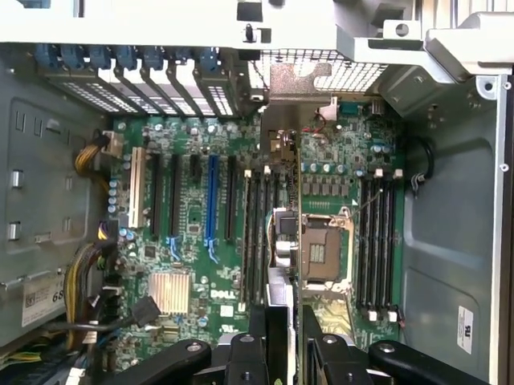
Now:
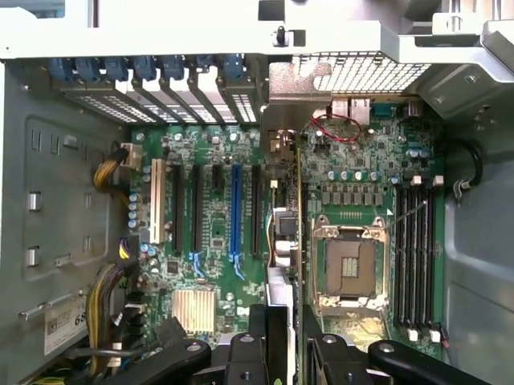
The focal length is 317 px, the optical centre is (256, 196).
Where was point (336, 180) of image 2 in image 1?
[306, 171]
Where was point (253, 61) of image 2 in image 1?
[228, 56]
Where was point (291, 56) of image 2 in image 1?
[259, 51]
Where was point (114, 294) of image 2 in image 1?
[92, 273]
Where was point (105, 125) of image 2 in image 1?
[88, 113]
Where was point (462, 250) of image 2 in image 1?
[418, 238]
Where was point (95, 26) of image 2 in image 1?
[81, 15]
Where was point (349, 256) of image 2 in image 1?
[317, 243]
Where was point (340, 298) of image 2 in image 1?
[308, 282]
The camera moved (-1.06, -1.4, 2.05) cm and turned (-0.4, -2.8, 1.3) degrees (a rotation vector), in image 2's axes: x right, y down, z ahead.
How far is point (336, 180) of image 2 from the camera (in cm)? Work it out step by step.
Match in image 1: (306, 171)
Lens distortion: small
Corrected for the turn = (306, 171) rotated by (0.4, 2.8, -1.3) degrees = (321, 167)
Parallax in x = 321 − 336 = -15 px
Pixels from centre = 321 − 256 = 65 px
Depth = (focal length × move right − pixels from centre × move ahead) ÷ parallax = (317 × (-1.06) − 65 × 2.05) ÷ (-15) = (-336.02 − 133.25) ÷ (-15) = -469.27 ÷ (-15) = 31.3 cm
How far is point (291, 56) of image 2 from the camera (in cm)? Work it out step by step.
Match in image 1: (259, 51)
Lens distortion: small
Corrected for the turn = (259, 51) rotated by (0.4, 2.8, -1.3) degrees = (271, 48)
Parallax in x = 271 − 291 = -20 px
Pixels from centre = 271 − 256 = 15 px
Depth = (focal length × move right − pixels from centre × move ahead) ÷ parallax = (317 × (-1.06) − 15 × 2.05) ÷ (-20) = (-336.02 − 30.75) ÷ (-20) = -366.77 ÷ (-20) = 18.3 cm
